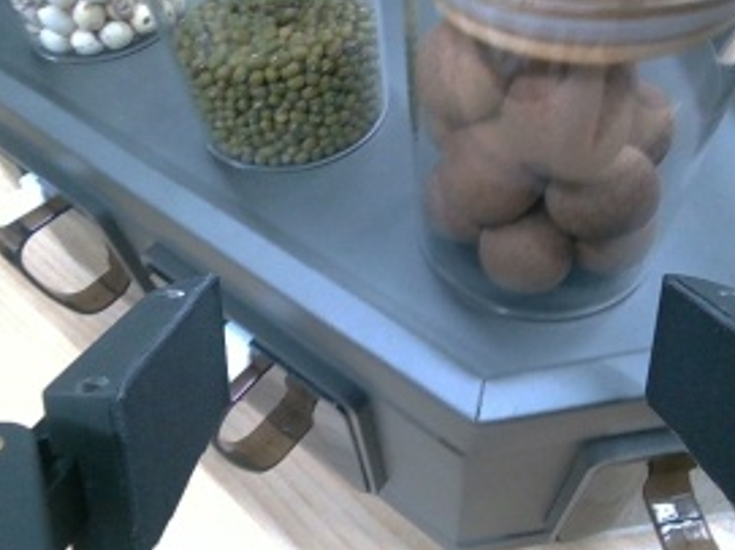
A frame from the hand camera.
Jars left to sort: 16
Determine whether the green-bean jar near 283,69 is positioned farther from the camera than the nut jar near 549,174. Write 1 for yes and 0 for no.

1

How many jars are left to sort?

16 jars

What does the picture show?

Clear jars of beans, brown round items and pale speckled items stand on a blue-grey surface, with dark gripper fingers in the foreground.

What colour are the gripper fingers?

The gripper fingers are black.

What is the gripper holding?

Nothing.

